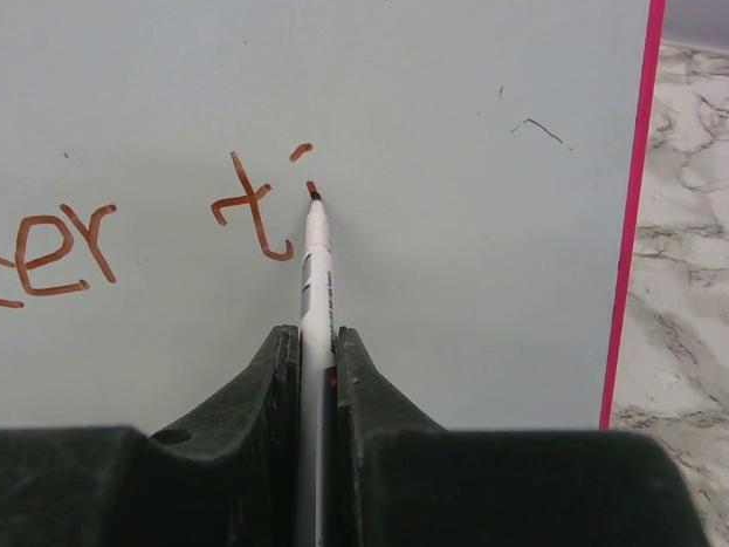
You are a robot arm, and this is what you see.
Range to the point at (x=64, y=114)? 15.8 centimetres
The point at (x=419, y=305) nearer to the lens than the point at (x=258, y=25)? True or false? false
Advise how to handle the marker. Grip its barrel firmly and press the tip lightly against the board.
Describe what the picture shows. A black gripper holds a white marker against a pale board with a pink edge, where brown handwritten letters are visible, next to a marble-patterned surface.
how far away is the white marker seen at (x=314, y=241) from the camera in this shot 16.5 centimetres
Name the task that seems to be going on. Writing on a board
